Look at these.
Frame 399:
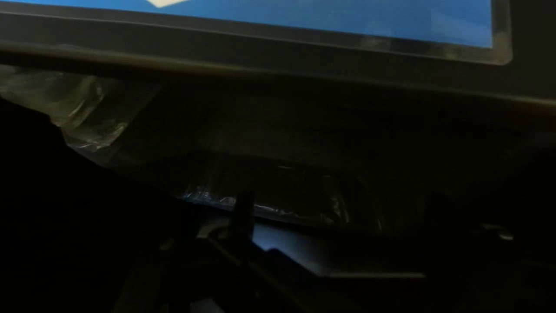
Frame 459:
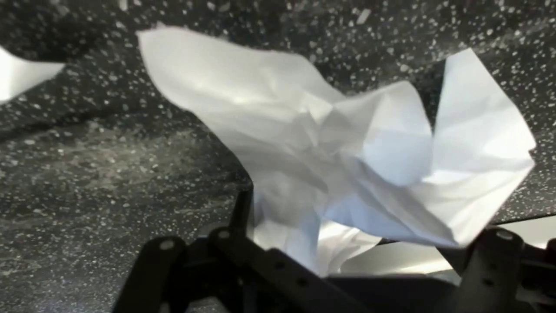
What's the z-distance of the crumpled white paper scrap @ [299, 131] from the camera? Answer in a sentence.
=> Measured from the camera, the crumpled white paper scrap @ [299, 131] is 139 mm away.
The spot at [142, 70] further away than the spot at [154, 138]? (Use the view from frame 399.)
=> no
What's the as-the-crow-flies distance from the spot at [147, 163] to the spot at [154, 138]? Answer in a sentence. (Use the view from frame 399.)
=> The distance separating the spot at [147, 163] and the spot at [154, 138] is roughly 38 mm.
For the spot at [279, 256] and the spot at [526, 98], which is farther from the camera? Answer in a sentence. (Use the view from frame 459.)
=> Depth comparison of the spot at [279, 256] and the spot at [526, 98]: the farther is the spot at [526, 98].
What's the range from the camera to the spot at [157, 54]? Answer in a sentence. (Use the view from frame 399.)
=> Looking through the camera, the spot at [157, 54] is about 137 mm away.
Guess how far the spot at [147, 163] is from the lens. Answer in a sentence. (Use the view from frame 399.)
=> The distance from the camera to the spot at [147, 163] is 417 mm.
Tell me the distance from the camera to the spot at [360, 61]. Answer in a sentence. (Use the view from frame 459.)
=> The spot at [360, 61] appears at a camera distance of 122 mm.
